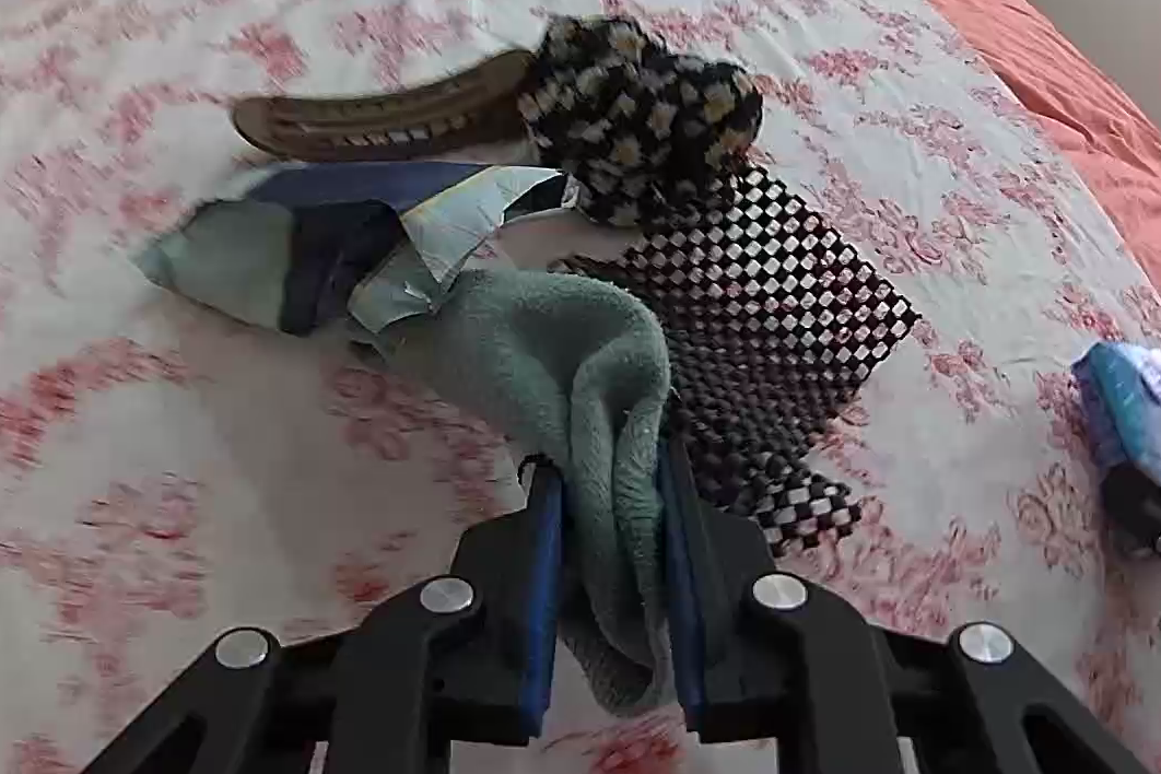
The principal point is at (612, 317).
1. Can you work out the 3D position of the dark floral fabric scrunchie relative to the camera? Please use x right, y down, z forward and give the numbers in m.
[0.011, -0.044, 0.171]
